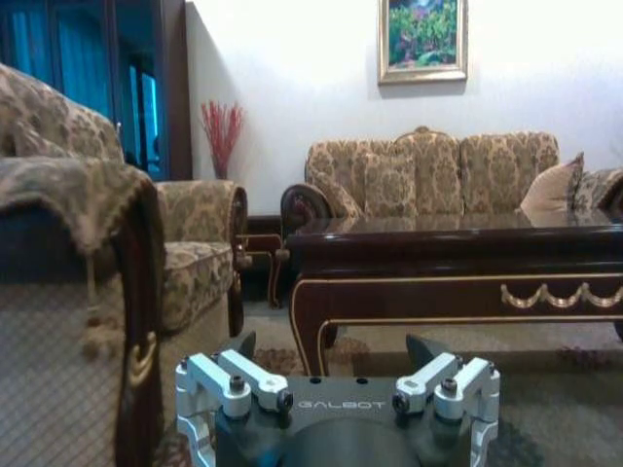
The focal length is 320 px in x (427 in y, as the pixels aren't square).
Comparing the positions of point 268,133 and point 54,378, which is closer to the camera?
point 54,378

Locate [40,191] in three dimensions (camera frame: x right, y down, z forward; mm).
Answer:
(-570, -67, 643)

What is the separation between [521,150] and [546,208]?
0.526 m

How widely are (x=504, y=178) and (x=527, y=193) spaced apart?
7.06 inches

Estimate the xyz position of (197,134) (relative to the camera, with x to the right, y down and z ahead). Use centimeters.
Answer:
(-114.3, -71.8, 300.5)

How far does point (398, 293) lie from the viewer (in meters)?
0.920

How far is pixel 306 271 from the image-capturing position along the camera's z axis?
0.939 m

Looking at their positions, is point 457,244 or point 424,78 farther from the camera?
point 424,78

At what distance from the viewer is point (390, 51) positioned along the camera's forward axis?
2.833m

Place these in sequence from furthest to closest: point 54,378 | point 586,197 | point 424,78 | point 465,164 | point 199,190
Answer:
point 424,78 → point 465,164 → point 586,197 → point 199,190 → point 54,378

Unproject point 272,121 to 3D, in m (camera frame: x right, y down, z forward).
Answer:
(-0.414, -0.795, 2.935)

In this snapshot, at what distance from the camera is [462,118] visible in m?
2.832

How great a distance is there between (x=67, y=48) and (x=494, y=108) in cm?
373.5

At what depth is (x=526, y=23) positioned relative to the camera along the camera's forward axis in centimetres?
274.8

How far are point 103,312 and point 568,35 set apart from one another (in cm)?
364.7

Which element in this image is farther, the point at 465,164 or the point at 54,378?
the point at 465,164

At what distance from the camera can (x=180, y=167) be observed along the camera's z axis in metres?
2.849

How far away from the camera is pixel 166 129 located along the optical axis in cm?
266.3

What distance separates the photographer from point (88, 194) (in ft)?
2.207

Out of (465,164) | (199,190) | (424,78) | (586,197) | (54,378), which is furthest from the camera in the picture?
(424,78)

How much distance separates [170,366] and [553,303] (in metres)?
1.168

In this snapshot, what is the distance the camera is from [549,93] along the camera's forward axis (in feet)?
9.074

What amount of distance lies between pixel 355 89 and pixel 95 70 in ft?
7.465
